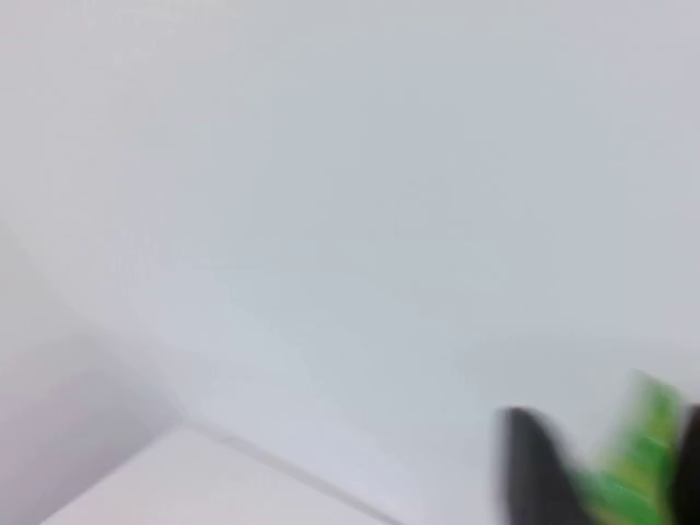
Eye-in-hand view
The estimated depth of the point at <538, 461> from the camera is 9.3 cm.
From the camera's viewpoint, the farther of the point at <313, 163> and the point at <245, 351> is the point at <245, 351>.
Between the point at <650, 299> and the point at <178, 430>, the one that comes first in depth is the point at <650, 299>.
The distance from the point at <538, 461> to the point at <313, 163> is 38.0 cm.
Of the point at <76, 435> and the point at <317, 19>, the more remote from the camera is the point at <76, 435>.
